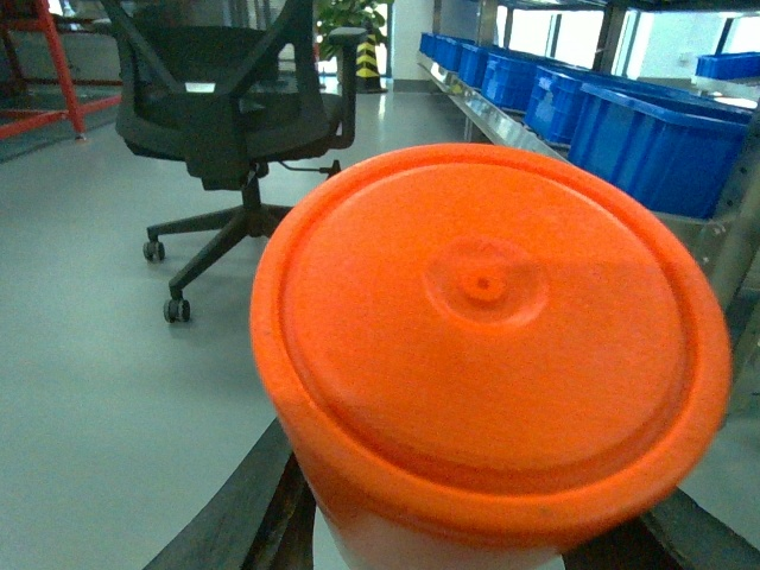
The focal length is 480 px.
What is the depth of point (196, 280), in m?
1.300
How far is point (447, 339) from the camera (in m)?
0.063
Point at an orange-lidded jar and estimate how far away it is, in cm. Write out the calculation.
Position in the image: (487, 344)
Endpoints: (401, 149), (580, 542)
Size in the image = √((580 - 401)² + (542 - 149)²) = 432 px
True size ≈ 5.7 cm
Distance from the camera = focal length × true size / size in the image = 480 × 5.7 / 432 = 6.3 cm
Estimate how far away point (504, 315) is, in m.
0.063
